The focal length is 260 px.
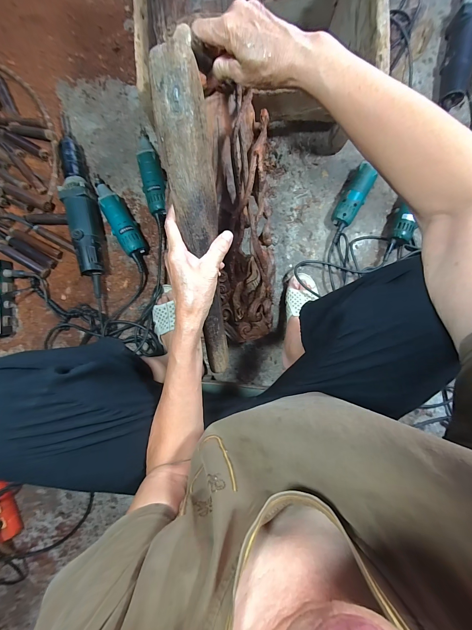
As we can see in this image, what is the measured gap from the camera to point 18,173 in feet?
2.043

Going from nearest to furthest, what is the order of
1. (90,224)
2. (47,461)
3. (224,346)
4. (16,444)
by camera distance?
(16,444)
(47,461)
(224,346)
(90,224)

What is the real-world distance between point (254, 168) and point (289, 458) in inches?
16.53

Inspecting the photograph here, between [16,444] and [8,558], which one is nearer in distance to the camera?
[16,444]

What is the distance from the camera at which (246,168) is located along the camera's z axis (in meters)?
0.426

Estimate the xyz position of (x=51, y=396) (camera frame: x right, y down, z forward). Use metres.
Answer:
(-0.186, 0.082, 0.259)

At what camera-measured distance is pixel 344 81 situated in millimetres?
245

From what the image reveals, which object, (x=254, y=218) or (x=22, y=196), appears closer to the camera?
(x=254, y=218)

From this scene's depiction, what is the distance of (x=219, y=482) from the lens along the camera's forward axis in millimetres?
232

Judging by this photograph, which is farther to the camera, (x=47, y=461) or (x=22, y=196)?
(x=22, y=196)

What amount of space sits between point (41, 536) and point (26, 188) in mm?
894

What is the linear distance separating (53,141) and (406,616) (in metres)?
0.937

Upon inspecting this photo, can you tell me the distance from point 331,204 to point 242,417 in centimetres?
60.1

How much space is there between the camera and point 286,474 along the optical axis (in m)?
0.237

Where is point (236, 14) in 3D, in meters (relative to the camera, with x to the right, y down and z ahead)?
(0.001, -0.305, 0.261)

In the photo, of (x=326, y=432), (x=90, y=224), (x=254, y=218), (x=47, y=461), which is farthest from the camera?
(x=90, y=224)

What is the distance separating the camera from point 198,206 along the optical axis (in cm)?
30.0

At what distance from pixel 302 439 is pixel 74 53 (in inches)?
39.62

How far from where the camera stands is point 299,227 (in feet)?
2.172

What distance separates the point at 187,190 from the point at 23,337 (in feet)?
2.089

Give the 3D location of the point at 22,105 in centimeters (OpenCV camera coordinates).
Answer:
(-53.2, -52.0, 63.8)

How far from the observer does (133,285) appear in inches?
26.02

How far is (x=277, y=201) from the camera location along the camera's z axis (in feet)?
2.176
